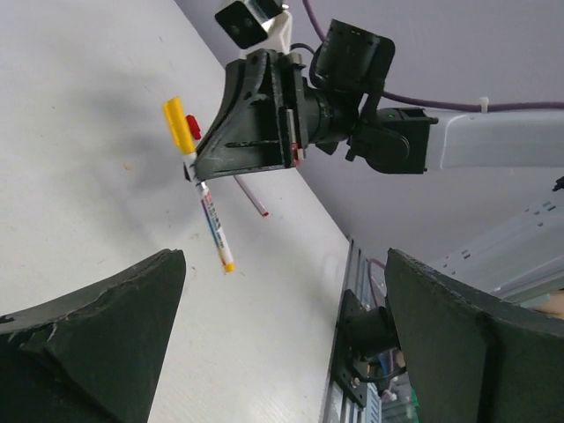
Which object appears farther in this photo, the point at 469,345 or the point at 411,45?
the point at 411,45

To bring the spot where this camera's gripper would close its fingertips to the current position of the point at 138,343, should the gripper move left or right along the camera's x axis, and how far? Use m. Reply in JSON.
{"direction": "left", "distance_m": 0.044}

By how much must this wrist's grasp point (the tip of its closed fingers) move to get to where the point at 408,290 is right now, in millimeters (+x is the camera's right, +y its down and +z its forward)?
(43, 8, -30)

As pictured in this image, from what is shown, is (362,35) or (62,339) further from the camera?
(362,35)

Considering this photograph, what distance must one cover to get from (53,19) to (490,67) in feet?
2.129

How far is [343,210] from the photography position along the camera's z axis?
2.573 ft

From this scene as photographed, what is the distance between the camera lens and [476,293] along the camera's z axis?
9.3 cm

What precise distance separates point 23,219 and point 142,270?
174 mm

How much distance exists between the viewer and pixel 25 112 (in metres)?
0.272

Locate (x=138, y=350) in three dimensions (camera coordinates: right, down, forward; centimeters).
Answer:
(-4.4, 4.1, 10.5)

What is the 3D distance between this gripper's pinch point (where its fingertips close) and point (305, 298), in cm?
34.5

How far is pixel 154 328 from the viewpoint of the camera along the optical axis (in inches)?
4.61

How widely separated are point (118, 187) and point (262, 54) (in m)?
0.172

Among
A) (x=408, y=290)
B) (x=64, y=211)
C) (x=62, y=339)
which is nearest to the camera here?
(x=62, y=339)

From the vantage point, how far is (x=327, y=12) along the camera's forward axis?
64.0cm

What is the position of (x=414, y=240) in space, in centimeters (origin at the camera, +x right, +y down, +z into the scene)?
(29.6, 5.6, 77.1)

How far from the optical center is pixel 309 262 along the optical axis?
548mm

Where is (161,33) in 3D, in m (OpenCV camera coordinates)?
(-0.191, -0.287, 0.543)

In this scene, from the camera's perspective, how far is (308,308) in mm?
470

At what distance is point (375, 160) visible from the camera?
0.350 metres

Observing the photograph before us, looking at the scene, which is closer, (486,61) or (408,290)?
(408,290)

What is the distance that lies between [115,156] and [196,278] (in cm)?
14.0

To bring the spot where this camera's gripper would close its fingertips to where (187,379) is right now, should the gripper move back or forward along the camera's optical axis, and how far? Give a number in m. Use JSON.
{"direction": "forward", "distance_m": 0.117}

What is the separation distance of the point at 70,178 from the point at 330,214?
0.589 metres

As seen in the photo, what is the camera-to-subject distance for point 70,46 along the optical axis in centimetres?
35.5

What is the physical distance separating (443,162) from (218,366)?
28.9 centimetres

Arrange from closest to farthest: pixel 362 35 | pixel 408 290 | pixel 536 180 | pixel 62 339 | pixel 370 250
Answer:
pixel 62 339 → pixel 408 290 → pixel 362 35 → pixel 536 180 → pixel 370 250
